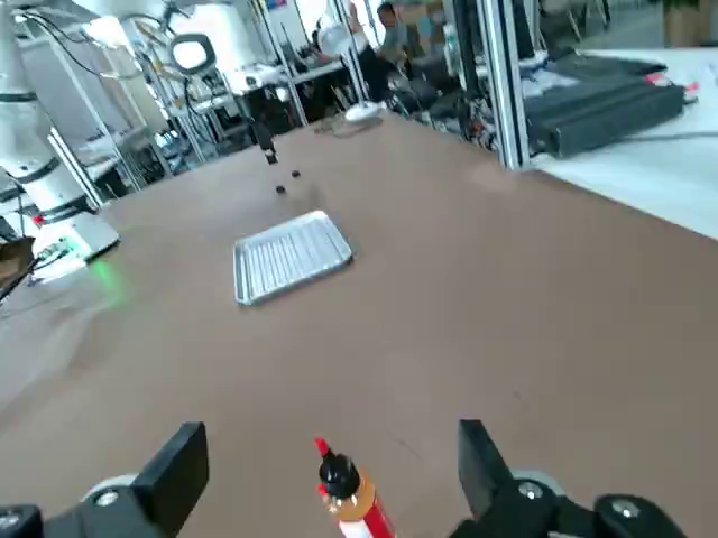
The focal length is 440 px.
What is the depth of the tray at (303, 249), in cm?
77.6
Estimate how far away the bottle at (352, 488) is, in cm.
27.6
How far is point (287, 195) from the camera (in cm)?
110.2
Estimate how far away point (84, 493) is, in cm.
44.7
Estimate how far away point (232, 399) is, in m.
0.504
